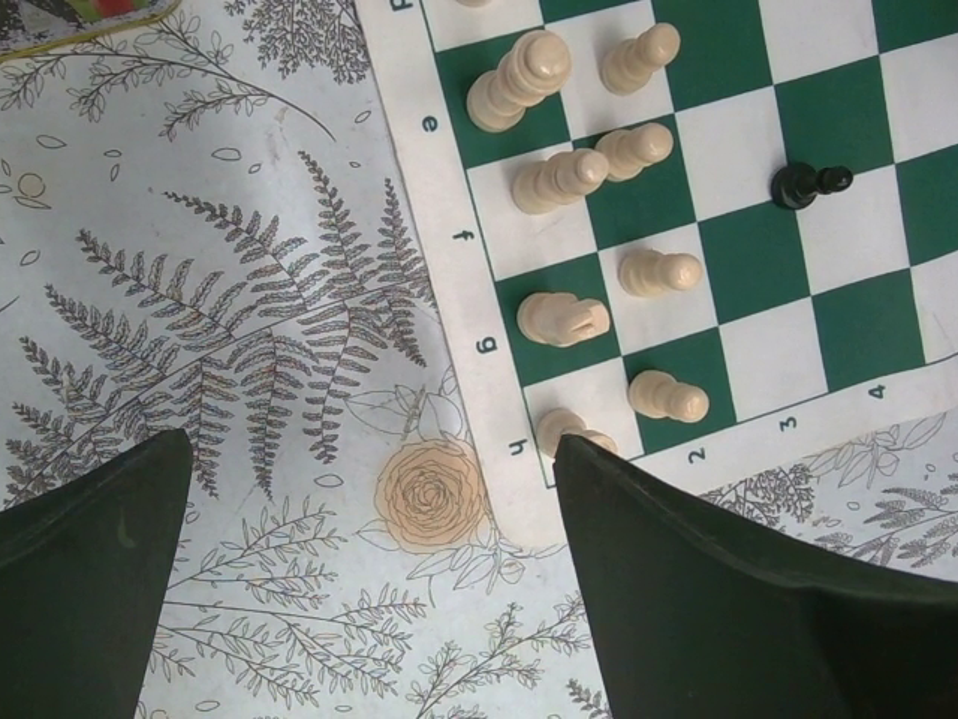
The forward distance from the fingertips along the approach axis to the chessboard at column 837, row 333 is 7.6 centimetres.
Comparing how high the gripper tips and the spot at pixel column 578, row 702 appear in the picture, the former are higher.
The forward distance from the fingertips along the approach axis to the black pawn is 10.2 centimetres.
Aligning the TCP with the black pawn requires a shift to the right.
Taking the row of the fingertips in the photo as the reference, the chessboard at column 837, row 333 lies above it.
